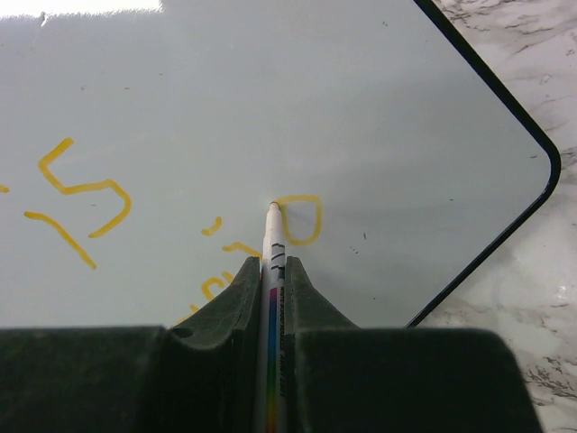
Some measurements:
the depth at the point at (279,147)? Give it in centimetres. 17.4 cm
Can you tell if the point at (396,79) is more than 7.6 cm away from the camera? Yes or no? Yes
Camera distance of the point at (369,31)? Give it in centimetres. 15.8 cm
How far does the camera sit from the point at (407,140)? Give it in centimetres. 17.9 cm
